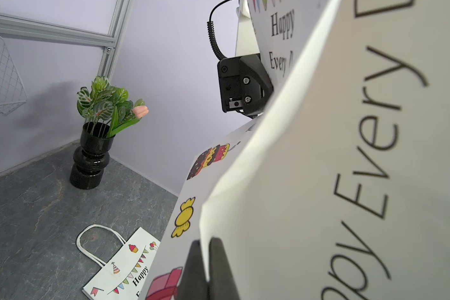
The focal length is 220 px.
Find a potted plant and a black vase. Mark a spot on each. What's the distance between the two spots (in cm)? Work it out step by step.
Potted plant: pixel (109, 112), depth ≈ 62.9 cm
Black vase: pixel (92, 159), depth ≈ 64.3 cm
Offset in the image plane ≈ 14.1 cm
Depth offset = 64.3 - 62.9 = 1.4 cm
Distance = √(offset in the image plane² + depth offset²) = √(14.1² + 1.4²) = 14.2 cm
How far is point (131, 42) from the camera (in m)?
0.782
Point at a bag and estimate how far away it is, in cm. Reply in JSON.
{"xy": [113, 288], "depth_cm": 47.2}
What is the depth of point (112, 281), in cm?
48.3
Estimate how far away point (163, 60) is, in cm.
76.8
